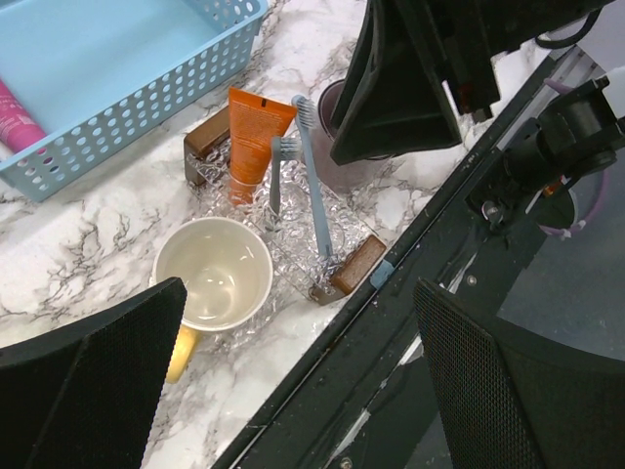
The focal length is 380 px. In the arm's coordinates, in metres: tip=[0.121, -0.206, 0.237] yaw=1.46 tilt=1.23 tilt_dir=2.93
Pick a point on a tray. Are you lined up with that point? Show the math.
Tray: pixel (101, 70)
Spot straight below the gripper: (242, 339)
Gap right in the image ≈ -0.164 m
Gap up in the image ≈ 0.265 m
Image right, in the arm's axes = (cos(yaw), sin(yaw)) = (cos(1.46), sin(1.46)) = (0.111, 0.994)
Image up, in the arm's axes = (-sin(yaw), cos(yaw)) = (-0.994, 0.111)
Move = gap right × image right + gap up × image up = -0.164 × (0.111, 0.994) + 0.265 × (-0.994, 0.111) = (-0.282, -0.134) m
Goal = tip + move = (0.121, -0.206) + (-0.282, -0.134) = (-0.161, -0.340) m
Length of the move = √((-0.282)² + (-0.134)²) = 0.312 m
Lined up (within 0.02 m)? 0.312 ≥ 0.02, so no
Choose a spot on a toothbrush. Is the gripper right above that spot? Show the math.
Toothbrush: pixel (305, 119)
Spot straight below the gripper: (242, 339)
Gap right in the image ≈ 0.019 m
Gap up in the image ≈ 0.130 m
Image right, in the arm's axes = (cos(yaw), sin(yaw)) = (cos(1.46), sin(1.46)) = (0.111, 0.994)
Image up, in the arm's axes = (-sin(yaw), cos(yaw)) = (-0.994, 0.111)
Move = gap right × image right + gap up × image up = 0.019 × (0.111, 0.994) + 0.130 × (-0.994, 0.111) = (-0.127, 0.033) m
Goal = tip + move = (0.121, -0.206) + (-0.127, 0.033) = (-0.006, -0.173) m
Length of the move = √((-0.127)² + 0.033²) = 0.131 m
Lined up (within 0.02 m)? 0.131 ≥ 0.02, so no
